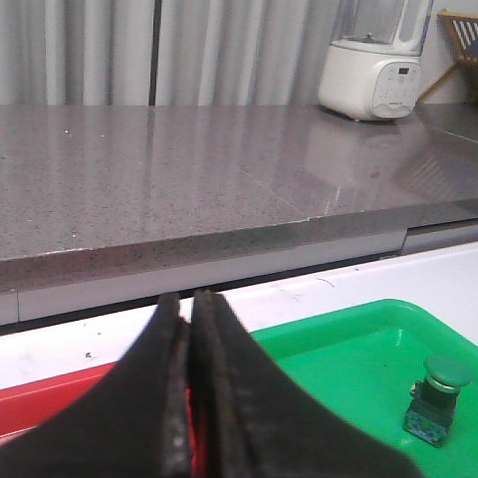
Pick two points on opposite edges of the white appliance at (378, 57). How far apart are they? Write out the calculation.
Real size: about 23.8 cm
Opposite edges: (327, 49), (419, 64)
Apparent size = sqrt((419 - 327)^2 + (64 - 49)^2) = 93 px
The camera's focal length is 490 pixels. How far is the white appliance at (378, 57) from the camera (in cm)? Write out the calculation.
Depth = focal length * real size / apparent size = 490 * 23.8 / 93 = 125.4 cm
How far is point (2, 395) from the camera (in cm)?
41.3
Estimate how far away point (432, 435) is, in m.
0.435
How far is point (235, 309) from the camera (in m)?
0.608
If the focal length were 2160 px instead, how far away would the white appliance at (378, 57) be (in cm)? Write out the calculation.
Depth = focal length * real size / apparent size = 2160 * 23.8 / 93 = 552.8 cm
